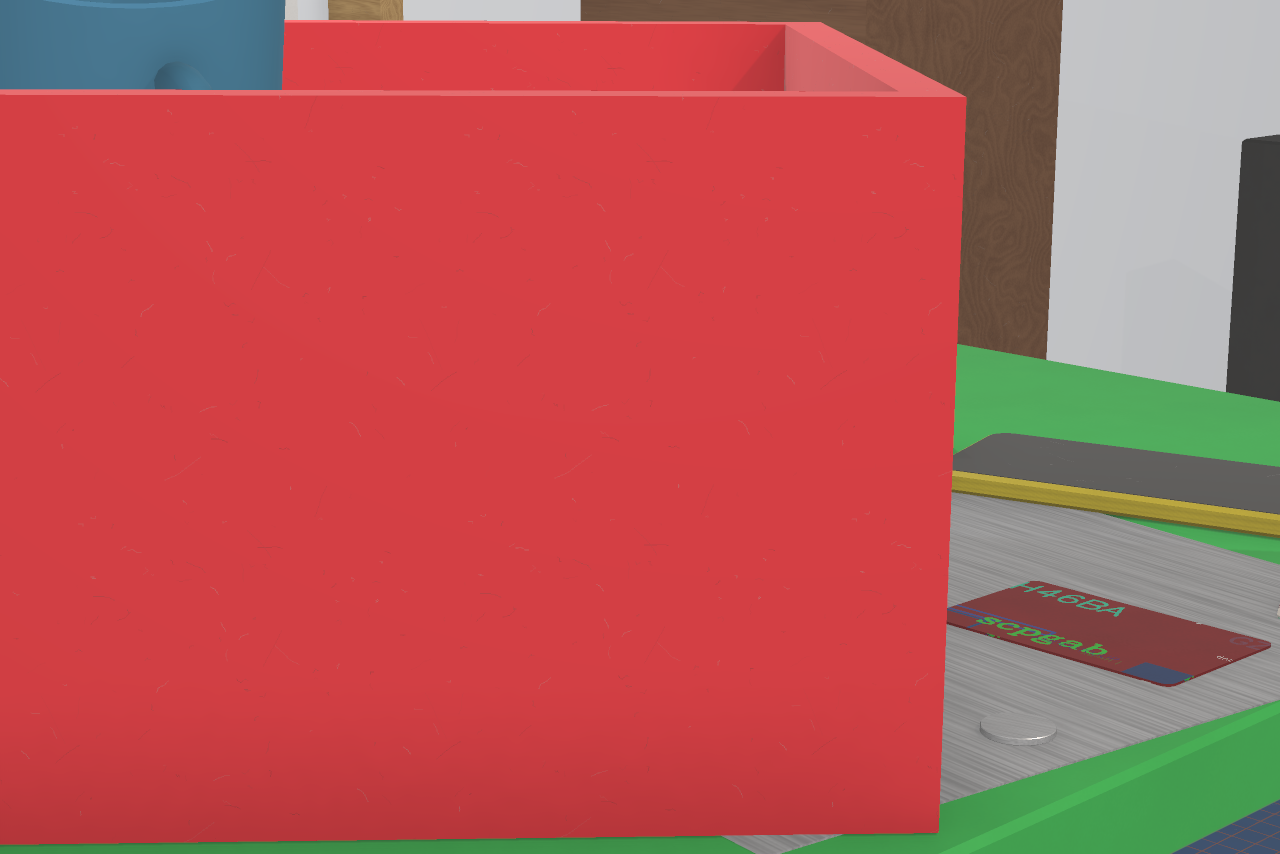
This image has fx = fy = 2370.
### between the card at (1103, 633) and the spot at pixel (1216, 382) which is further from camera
spot at pixel (1216, 382)

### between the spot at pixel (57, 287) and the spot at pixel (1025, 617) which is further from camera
spot at pixel (1025, 617)

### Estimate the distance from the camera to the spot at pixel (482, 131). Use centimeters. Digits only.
50.8

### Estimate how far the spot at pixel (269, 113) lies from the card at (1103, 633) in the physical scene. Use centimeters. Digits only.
31.2

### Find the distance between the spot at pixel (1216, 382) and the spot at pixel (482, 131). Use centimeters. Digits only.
407.0

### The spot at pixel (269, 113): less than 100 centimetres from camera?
Yes

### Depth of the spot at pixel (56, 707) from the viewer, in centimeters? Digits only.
53.3

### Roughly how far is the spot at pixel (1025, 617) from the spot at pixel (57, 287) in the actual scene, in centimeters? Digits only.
32.2

